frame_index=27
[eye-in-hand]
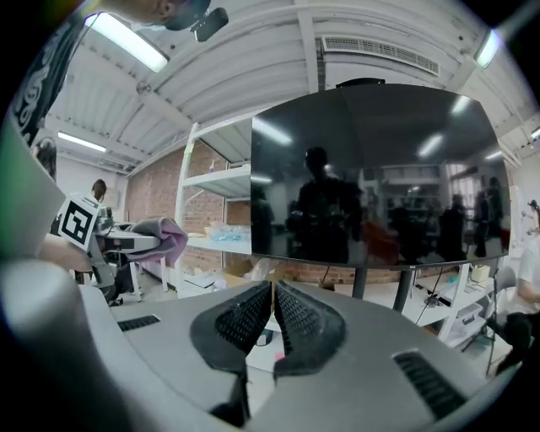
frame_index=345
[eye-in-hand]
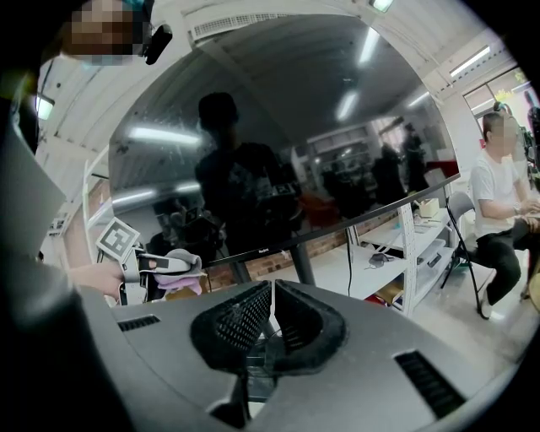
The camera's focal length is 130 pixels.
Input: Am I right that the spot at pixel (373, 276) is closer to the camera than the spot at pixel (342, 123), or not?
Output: No.
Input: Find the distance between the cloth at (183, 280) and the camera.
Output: Roughly 0.220 meters.
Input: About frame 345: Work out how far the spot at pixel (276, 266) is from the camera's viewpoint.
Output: Roughly 1.093 meters.
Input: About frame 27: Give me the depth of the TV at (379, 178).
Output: Roughly 0.327 meters.
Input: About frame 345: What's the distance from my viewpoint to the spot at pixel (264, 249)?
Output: Roughly 0.247 meters.
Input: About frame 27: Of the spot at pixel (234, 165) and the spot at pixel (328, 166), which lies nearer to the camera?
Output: The spot at pixel (328, 166).
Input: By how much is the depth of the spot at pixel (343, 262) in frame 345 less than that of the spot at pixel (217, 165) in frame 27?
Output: 0.820 meters.
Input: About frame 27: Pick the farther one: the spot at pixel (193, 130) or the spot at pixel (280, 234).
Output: The spot at pixel (193, 130).
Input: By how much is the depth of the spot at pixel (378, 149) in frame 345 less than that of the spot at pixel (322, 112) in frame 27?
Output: 0.220 meters.
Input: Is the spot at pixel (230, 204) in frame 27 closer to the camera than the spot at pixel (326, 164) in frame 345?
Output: No.
